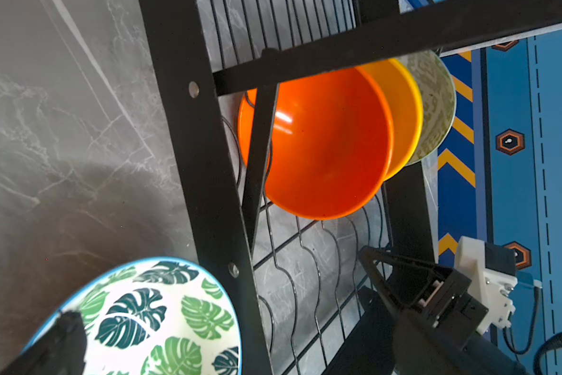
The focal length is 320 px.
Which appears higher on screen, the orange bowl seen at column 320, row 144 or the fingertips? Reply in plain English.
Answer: The orange bowl seen at column 320, row 144 is higher in the image.
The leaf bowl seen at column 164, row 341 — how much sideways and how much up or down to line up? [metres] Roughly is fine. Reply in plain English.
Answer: I'd say 0.05 meters to the left and 0.10 meters down.
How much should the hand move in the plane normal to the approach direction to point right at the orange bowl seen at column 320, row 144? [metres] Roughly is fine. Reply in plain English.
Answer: To line the gripper up with the orange bowl seen at column 320, row 144 in its own frame, it should move 0.06 meters to the right and 0.02 meters down.
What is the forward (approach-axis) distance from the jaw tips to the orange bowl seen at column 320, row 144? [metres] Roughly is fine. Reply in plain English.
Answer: The orange bowl seen at column 320, row 144 is 0.16 meters ahead.
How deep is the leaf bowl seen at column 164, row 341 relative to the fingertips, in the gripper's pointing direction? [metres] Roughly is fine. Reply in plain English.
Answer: The leaf bowl seen at column 164, row 341: 0.06 meters.
